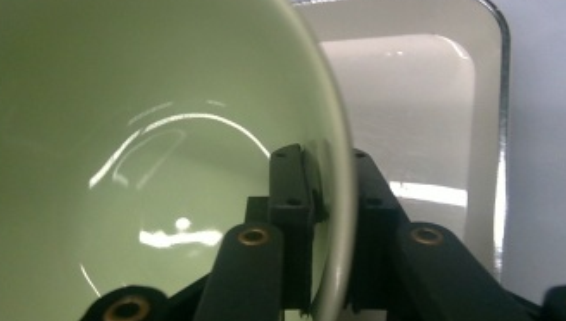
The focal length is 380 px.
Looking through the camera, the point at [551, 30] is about 5 inches away.
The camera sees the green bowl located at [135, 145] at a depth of 7 inches.
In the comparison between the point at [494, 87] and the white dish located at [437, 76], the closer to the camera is the point at [494, 87].
